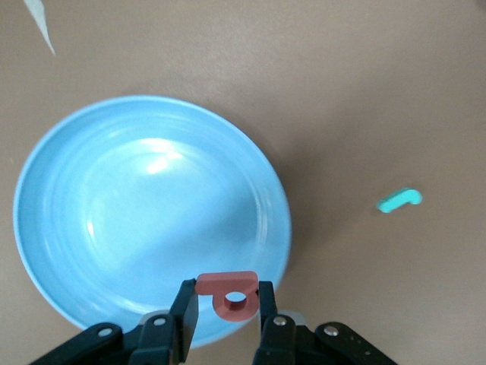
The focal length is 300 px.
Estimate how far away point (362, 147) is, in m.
0.23
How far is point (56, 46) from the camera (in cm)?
20.4
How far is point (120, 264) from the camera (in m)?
0.24
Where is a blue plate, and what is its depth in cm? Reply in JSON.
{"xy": [144, 194], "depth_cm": 22.7}
